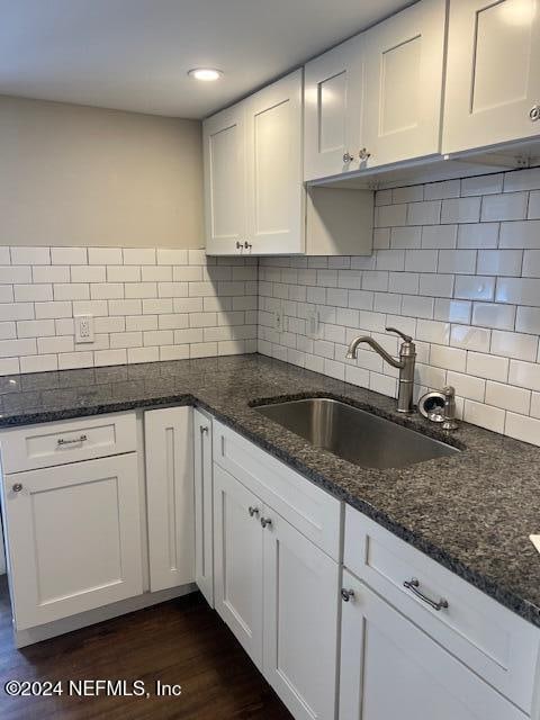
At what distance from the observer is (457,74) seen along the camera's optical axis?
123 centimetres

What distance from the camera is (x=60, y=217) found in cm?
231

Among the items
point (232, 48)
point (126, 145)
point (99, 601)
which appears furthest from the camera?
point (126, 145)

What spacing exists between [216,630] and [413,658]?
1216 millimetres

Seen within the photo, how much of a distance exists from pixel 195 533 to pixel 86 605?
1.57 ft

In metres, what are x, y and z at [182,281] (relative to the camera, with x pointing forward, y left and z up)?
(2.61, 0.43, 0.39)

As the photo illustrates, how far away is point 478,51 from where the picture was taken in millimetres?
1176

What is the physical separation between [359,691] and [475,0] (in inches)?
62.7

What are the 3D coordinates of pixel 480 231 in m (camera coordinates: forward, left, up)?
(1.56, -0.63, 0.38)

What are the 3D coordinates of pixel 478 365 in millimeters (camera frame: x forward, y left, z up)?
(1602, -638, -15)

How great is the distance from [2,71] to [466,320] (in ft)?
6.01

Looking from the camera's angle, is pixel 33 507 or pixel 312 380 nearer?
pixel 33 507

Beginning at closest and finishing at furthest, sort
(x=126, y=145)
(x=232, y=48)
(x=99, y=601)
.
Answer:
(x=232, y=48)
(x=99, y=601)
(x=126, y=145)

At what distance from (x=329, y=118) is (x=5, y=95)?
1383mm

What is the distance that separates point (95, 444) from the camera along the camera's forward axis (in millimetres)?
1908

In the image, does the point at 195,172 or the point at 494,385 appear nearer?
the point at 494,385

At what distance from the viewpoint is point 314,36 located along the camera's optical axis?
158cm

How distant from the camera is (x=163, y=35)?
62.3 inches

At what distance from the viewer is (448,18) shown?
124 cm

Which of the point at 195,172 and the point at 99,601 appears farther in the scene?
the point at 195,172

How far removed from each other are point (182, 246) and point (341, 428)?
123 centimetres

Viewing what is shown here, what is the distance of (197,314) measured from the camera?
267cm

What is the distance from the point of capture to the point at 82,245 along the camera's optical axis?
236cm
